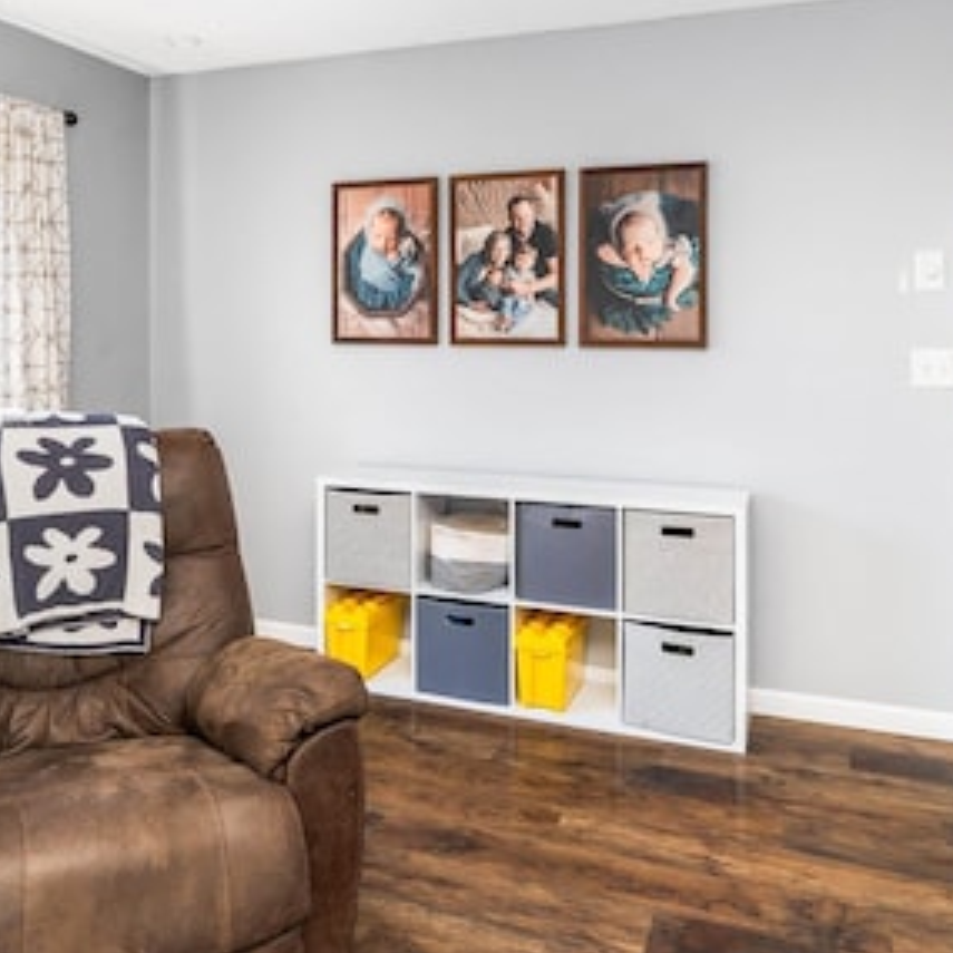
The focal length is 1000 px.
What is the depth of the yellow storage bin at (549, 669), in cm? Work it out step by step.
Edges: (550, 612), (551, 713)
Actual span: about 34.4 cm
Apparent span = sqrt((551 - 550)^2 + (713 - 612)^2) = 101 px
Depth = focal length * actual span / apparent span = 1000 * 34.4 / 101 = 340.6 cm
